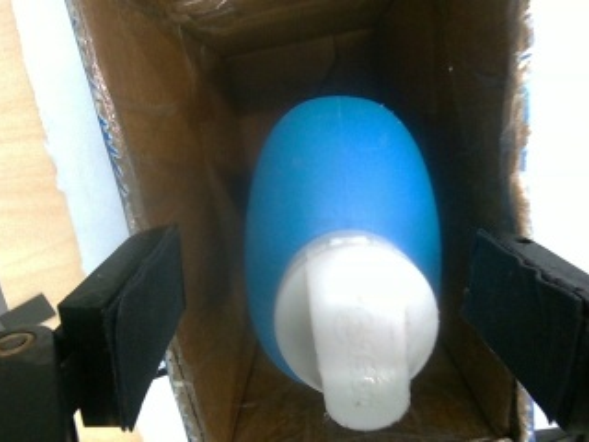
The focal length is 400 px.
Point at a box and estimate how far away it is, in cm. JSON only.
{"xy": [203, 67], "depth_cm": 18.5}
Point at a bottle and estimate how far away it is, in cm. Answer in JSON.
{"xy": [345, 234], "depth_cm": 7.6}
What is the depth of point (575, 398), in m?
0.064
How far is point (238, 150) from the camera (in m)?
0.233
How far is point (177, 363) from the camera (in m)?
0.116
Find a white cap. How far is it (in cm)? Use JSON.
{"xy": [356, 304], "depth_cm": 7.0}
